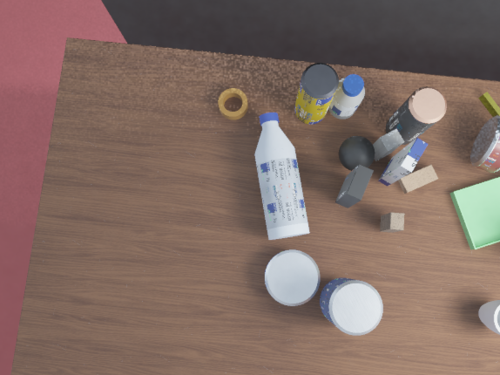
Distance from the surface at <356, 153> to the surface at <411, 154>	9.6 centimetres
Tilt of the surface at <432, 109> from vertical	90°
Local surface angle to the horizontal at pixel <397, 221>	0°
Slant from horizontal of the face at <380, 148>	90°
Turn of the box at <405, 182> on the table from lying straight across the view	24°
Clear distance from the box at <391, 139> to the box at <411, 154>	0.7 centimetres
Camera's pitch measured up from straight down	9°
